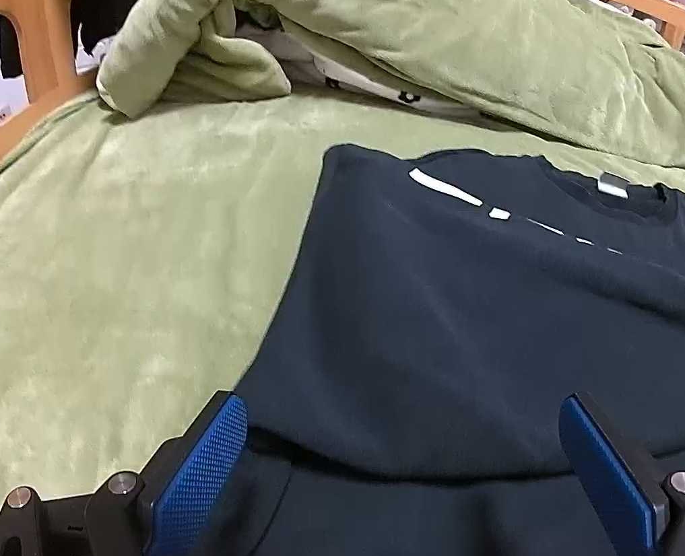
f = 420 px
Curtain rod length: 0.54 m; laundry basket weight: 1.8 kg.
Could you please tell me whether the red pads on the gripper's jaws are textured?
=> The pads do look textured, but they are blue rather than red.
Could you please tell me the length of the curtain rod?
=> 0.54 m
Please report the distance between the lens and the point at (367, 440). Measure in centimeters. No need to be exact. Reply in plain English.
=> The point at (367, 440) sits 16cm from the camera.
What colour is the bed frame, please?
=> Orange-brown, like light wood
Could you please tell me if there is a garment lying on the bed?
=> Yes, a garment is lying on the bed.
